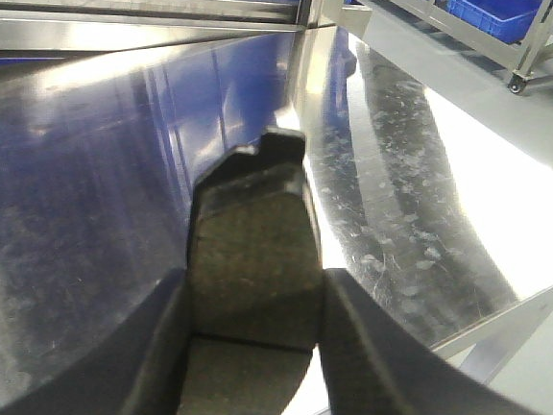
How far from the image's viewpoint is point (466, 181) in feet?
1.778

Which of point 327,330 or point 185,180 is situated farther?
point 185,180

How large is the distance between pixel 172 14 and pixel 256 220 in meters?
0.690

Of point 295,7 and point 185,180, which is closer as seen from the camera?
point 185,180

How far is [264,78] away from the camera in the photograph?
65.7 centimetres

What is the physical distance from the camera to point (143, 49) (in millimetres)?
662

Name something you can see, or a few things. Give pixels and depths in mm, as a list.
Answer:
- stainless-steel tabletop (78, 163): 461 mm

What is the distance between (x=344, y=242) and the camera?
0.444 meters

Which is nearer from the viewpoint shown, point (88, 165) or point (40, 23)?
point (88, 165)

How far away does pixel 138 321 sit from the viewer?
0.089 m

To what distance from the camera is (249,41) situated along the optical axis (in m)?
0.736

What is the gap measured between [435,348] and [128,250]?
25.1 centimetres

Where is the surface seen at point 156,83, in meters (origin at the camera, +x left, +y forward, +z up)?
(0.155, 0.601, 0.162)

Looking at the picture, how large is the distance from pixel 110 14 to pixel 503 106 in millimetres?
2317

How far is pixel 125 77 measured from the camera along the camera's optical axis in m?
0.598

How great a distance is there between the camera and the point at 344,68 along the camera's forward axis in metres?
0.713

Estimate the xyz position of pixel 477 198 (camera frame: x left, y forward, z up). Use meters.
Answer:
(-0.217, 0.523, 0.010)

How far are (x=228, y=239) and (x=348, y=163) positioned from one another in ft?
1.457
